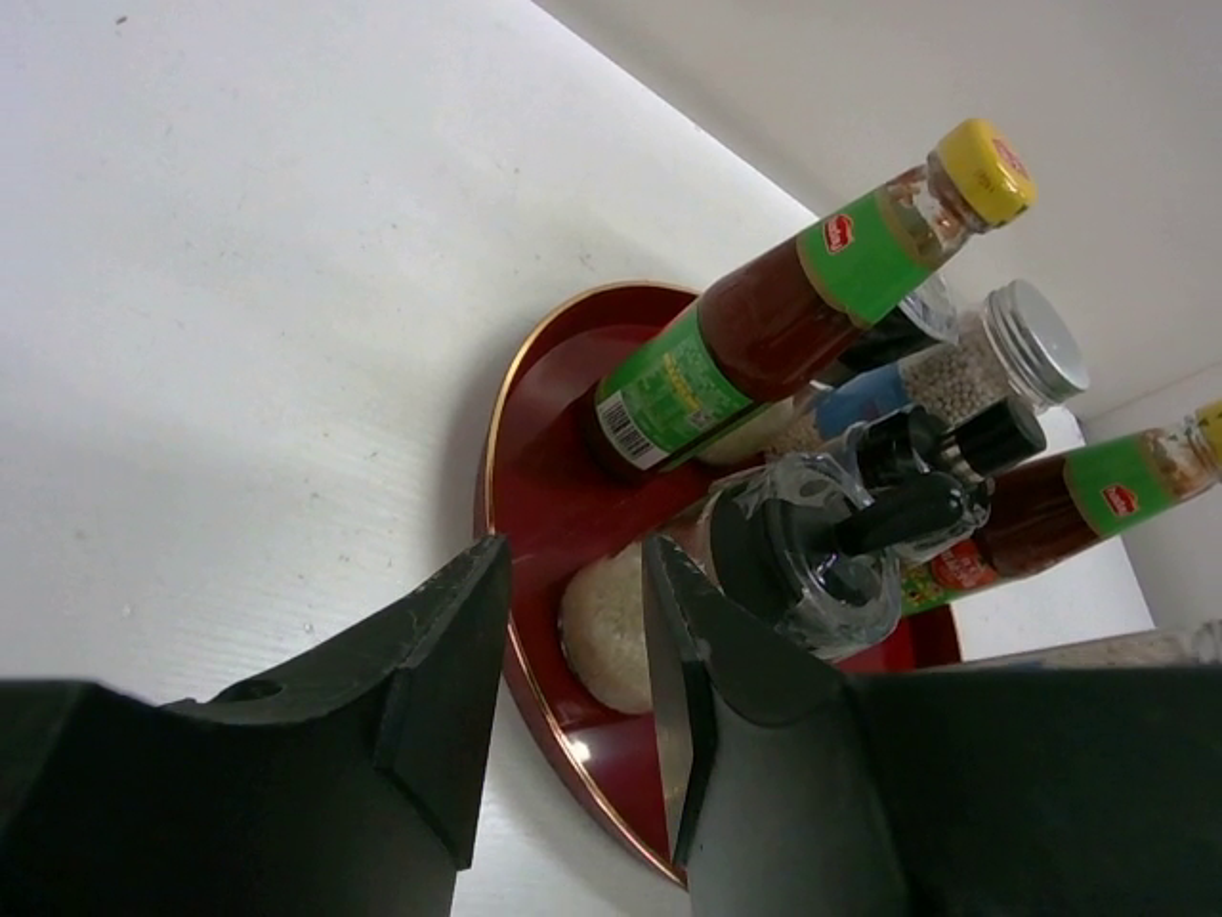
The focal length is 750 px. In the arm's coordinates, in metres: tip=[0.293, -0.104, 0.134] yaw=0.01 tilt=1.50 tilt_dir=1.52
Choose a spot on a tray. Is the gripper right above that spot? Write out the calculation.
Tray: at (547, 440)
Where the gripper would land: (344, 698)
Gap right in the image ≈ 0.063 m
Gap up in the image ≈ 0.121 m
Image right, in the arm's axes = (cos(yaw), sin(yaw)) = (cos(0.01), sin(0.01)) = (1.000, 0.010)
Image up, in the arm's axes = (-sin(yaw), cos(yaw)) = (-0.010, 1.000)
Move = gap right × image right + gap up × image up = 0.063 × (1.000, 0.010) + 0.121 × (-0.010, 1.000) = (0.062, 0.122) m
Goal = tip + move = (0.293, -0.104) + (0.062, 0.122) = (0.355, 0.018) m
Distance to move = √(0.062² + 0.122²) = 0.137 m
Lined up (within 0.02 m)? 0.137 ≥ 0.02, so no
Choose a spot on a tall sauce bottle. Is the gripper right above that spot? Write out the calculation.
Tall sauce bottle: at (764, 325)
Where the gripper would land: (344, 698)
Gap right in the image ≈ 0.084 m
Gap up in the image ≈ 0.119 m
Image right, in the arm's axes = (cos(yaw), sin(yaw)) = (cos(0.01), sin(0.01)) = (1.000, 0.010)
Image up, in the arm's axes = (-sin(yaw), cos(yaw)) = (-0.010, 1.000)
Move = gap right × image right + gap up × image up = 0.084 × (1.000, 0.010) + 0.119 × (-0.010, 1.000) = (0.083, 0.120) m
Goal = tip + move = (0.293, -0.104) + (0.083, 0.120) = (0.376, 0.016) m
Distance to move = √(0.083² + 0.120²) = 0.146 m
Lined up (within 0.02 m)? 0.146 ≥ 0.02, so no
